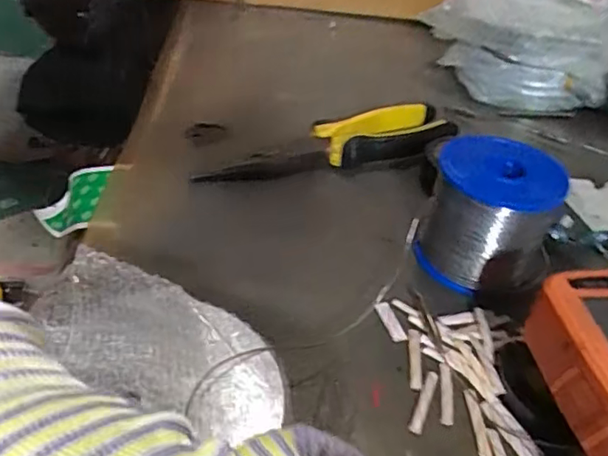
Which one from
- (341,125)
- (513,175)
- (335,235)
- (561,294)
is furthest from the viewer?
(341,125)

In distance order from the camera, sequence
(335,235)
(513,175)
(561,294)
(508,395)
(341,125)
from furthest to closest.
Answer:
(341,125)
(335,235)
(513,175)
(508,395)
(561,294)

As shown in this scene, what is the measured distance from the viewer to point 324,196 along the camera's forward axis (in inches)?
14.45

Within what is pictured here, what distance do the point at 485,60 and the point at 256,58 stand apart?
0.204 meters

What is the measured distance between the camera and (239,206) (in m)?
0.350

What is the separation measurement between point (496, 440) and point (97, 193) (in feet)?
0.853

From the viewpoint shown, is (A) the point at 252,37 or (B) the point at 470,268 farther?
(A) the point at 252,37

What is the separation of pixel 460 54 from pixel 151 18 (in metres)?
0.399

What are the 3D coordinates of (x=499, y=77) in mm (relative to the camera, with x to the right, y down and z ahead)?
(168, -129, 495)

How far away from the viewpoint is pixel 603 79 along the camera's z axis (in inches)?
18.34

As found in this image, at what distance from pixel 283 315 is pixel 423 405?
0.078m

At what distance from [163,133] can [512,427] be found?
0.936 feet

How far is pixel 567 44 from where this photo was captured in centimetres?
47.1

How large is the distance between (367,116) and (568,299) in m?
0.238

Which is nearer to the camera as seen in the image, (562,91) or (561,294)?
(561,294)

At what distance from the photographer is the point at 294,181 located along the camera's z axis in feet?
1.246

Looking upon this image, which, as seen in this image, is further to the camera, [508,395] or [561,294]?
[508,395]

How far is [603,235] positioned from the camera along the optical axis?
0.341m

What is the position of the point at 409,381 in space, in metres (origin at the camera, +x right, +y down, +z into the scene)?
(0.048, 0.071, 0.266)

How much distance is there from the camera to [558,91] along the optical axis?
0.491 meters

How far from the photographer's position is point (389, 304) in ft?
0.982

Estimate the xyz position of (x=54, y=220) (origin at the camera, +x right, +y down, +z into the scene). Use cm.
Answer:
(-14.9, -0.5, 34.6)

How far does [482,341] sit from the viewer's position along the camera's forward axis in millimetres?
286
